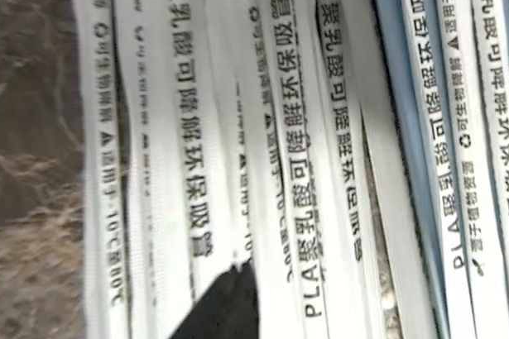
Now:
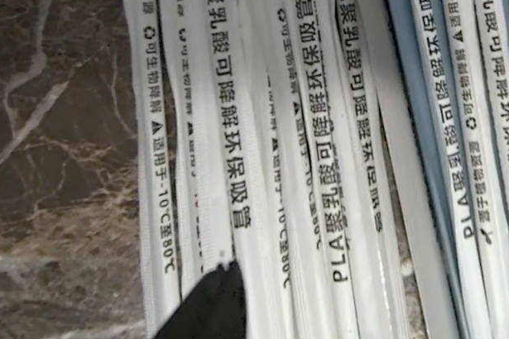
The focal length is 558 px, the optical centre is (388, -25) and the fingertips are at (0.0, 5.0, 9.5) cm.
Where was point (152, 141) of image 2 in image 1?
[101, 154]
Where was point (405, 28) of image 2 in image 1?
[395, 33]
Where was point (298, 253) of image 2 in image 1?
[266, 285]
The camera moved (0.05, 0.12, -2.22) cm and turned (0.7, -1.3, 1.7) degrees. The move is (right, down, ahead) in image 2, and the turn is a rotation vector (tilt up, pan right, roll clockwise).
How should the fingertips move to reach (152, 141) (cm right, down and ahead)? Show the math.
In image 1: (101, 154)
Lens distortion: small
With the camera's turn undone = (101, 154) rotated by (-0.7, 1.3, -1.7) degrees = (121, 168)
Parallax in x = 121 − 152 = -31 px
Pixels from centre = 121 − 388 = -267 px
Depth = (focal length × move right − pixels from centre × move ahead) / parallax = (558 × 0.05 − (-267) × (-2.22)) / (-31) = (27.9 − 592.74) / (-31) = -564.84 / (-31) = 18.2 cm
Right of the camera ≈ -7.7 cm
Down from the camera ≈ 5.1 cm
Offset = (right, down, depth) − fingertips = (-7.7, 5.1, 18.2) − (0.0, 5.0, 9.5) = (-7.7, 0.1, 8.7) cm
Between the fingers? no
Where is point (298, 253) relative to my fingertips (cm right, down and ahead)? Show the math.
In image 1: (266, 285)
Lens distortion: small
With the camera's turn undone = (266, 285) rotated by (-0.7, 1.3, -1.7) degrees = (288, 296)
Parallax in y = 296 − 253 = 43 px
Pixels from centre = 296 − (-25) = 321 px
Depth = (focal length × move down − pixels from centre × move ahead) / parallax = (558 × 0.12 − 321 × (-2.22)) / 43 = (66.96 − (-712.62)) / 43 = 779.58 / 43 = 18.1 cm
Right of the camera ≈ -2.9 cm
Down from the camera ≈ 8.5 cm
Offset = (right, down, depth) − fingertips = (-2.9, 8.5, 18.1) − (0.0, 5.0, 9.5) = (-2.9, 3.5, 8.6) cm
Between the fingers? no
